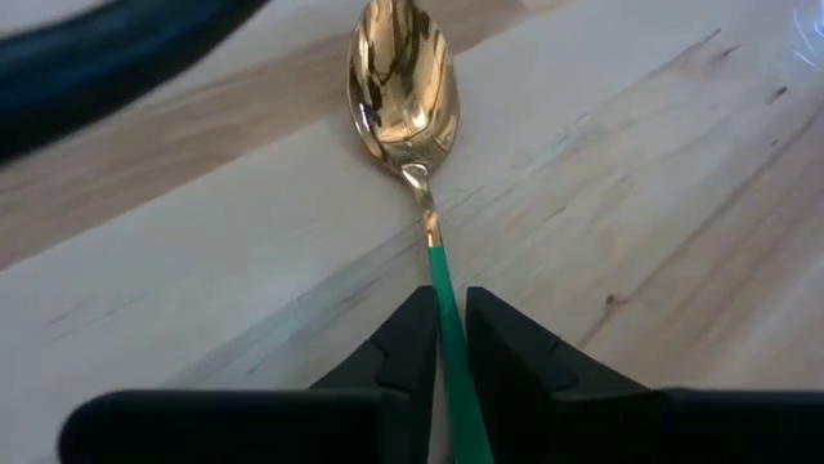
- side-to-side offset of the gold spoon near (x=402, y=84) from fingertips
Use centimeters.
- 1.4 centimeters left
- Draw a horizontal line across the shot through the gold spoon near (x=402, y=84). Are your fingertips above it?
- no
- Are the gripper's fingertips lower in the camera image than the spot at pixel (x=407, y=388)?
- no
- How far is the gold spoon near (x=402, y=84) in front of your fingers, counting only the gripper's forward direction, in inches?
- 1.2 inches
